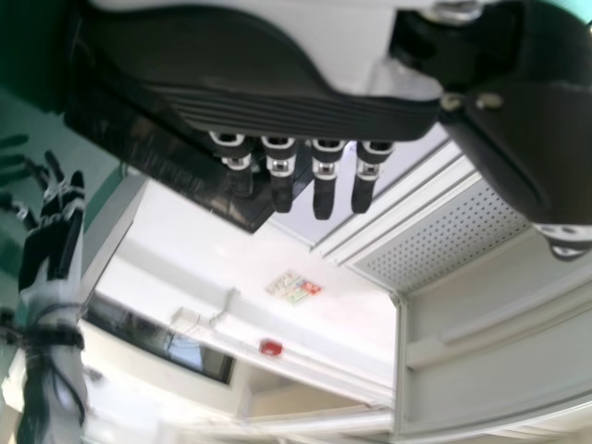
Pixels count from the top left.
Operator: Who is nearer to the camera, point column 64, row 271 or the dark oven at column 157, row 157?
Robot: Point column 64, row 271 is closer to the camera.
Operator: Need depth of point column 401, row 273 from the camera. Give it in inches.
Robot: Estimated at 35.5 in.
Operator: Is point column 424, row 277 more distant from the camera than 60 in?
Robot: no
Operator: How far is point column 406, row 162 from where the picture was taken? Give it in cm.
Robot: The camera is 70.1 cm from point column 406, row 162.
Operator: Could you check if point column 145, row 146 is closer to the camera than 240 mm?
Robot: no
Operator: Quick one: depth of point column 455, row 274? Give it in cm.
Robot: I'd say 87.4 cm.
